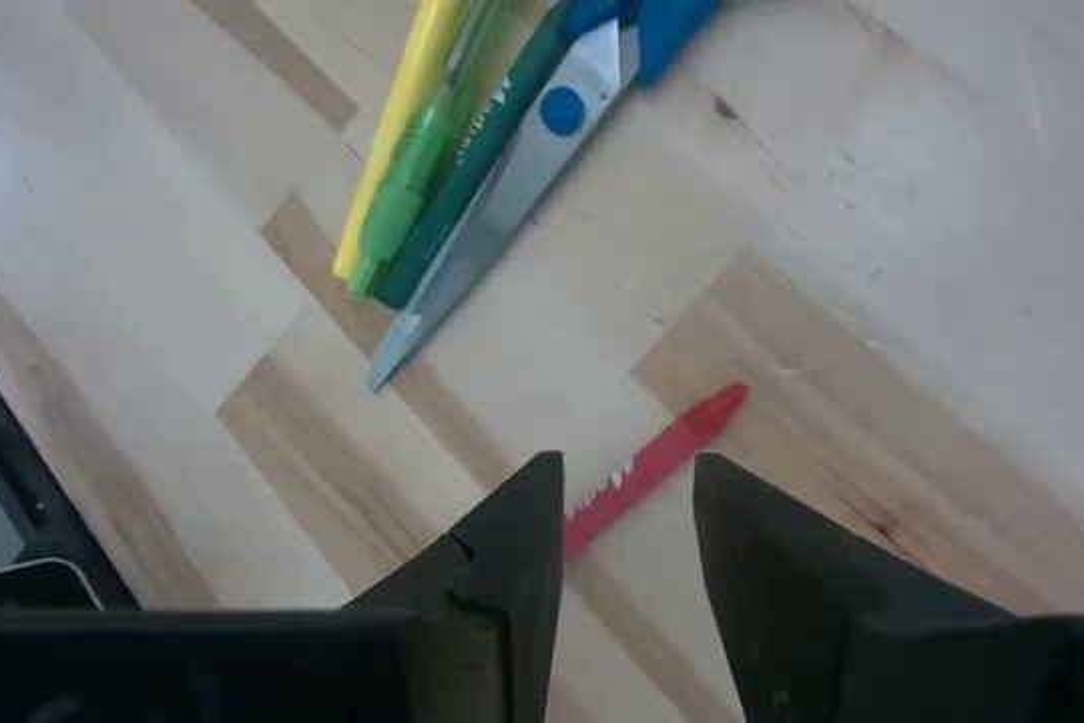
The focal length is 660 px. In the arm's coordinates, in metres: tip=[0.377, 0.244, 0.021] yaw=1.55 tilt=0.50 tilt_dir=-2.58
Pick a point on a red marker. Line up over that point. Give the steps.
Red marker: at (639, 476)
Where the gripper would land: (659, 459)
Error right in the picture ≈ -0.005 m
Error up in the picture ≈ -0.004 m
Picture right, in the arm's axes = (cos(yaw), sin(yaw)) = (cos(1.55), sin(1.55)) = (0.021, 1.000)
Picture up, in the arm's axes = (-sin(yaw), cos(yaw)) = (-1.000, 0.021)
Move = error right * picture right + error up * picture up = -0.005 * (0.021, 1.000) + (-0.004) * (-1.000, 0.021) = (0.004, -0.005) m
Target = tip + move = (0.377, 0.244) + (0.004, -0.005) = (0.381, 0.239) m
Distance to move = sqrt(0.004^2 + (-0.005)^2) = 0.006 m
Lined up before moving (within 0.02 m)? 0.006 < 0.02, so yes
